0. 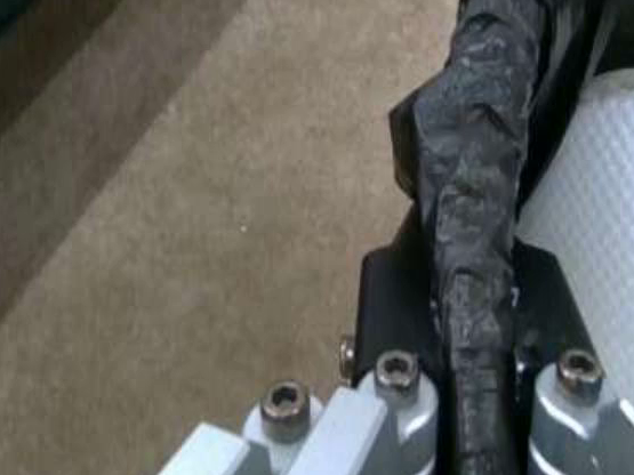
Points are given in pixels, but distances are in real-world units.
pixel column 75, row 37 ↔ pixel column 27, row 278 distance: 22.2 cm.
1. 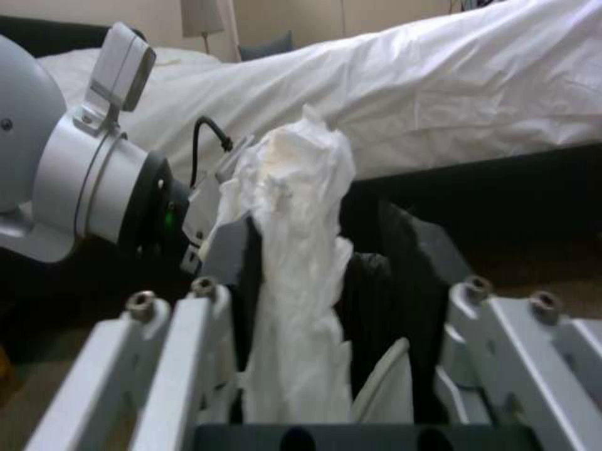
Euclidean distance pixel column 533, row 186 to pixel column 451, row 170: 16.7 cm.
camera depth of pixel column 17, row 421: 78.0 cm.
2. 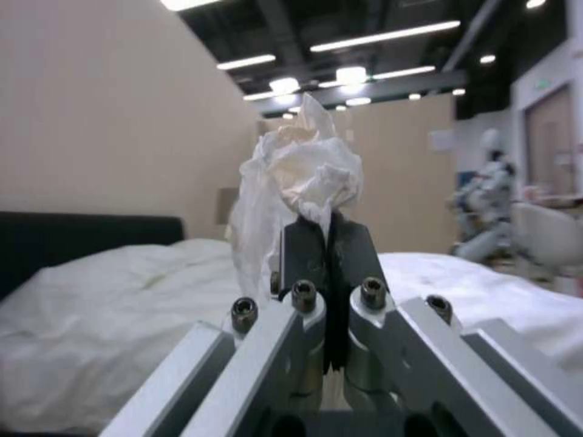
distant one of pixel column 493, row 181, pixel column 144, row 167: Pixel column 493, row 181.
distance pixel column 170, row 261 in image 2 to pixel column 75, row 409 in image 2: 66.5 cm.
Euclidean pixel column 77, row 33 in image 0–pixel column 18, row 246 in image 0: 20.1 cm.
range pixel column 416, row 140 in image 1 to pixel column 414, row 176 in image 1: 6.2 cm.
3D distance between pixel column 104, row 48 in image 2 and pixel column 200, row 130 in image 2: 90.0 cm.
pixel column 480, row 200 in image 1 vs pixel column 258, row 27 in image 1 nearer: Pixel column 480, row 200 in image 1.
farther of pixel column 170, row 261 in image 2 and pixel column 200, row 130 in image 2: Pixel column 200, row 130 in image 2.
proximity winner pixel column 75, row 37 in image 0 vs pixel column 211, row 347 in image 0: Pixel column 211, row 347 in image 0.
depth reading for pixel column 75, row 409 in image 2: 70.6 cm.
